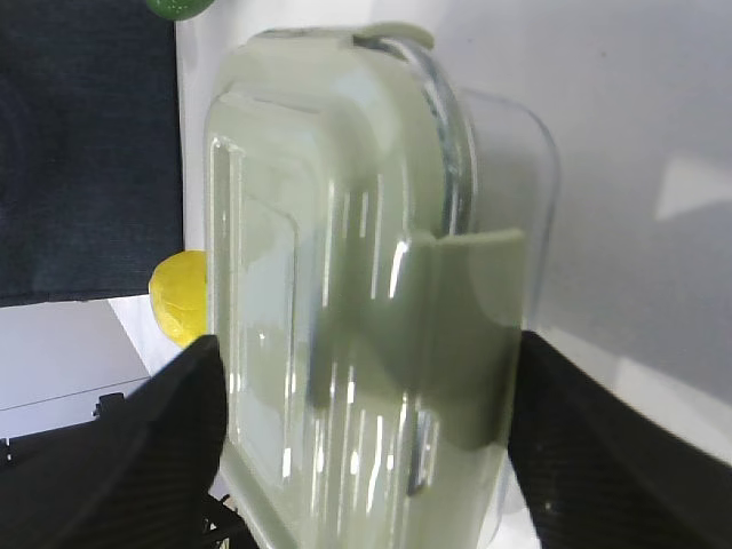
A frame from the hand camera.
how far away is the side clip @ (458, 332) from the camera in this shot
approximately 96 mm
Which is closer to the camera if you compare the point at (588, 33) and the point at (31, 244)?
the point at (588, 33)
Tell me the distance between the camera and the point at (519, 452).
approximately 110 mm
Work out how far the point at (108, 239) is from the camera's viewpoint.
approximately 377 mm
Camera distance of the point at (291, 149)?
approximately 108 mm
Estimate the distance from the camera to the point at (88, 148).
approximately 351 mm
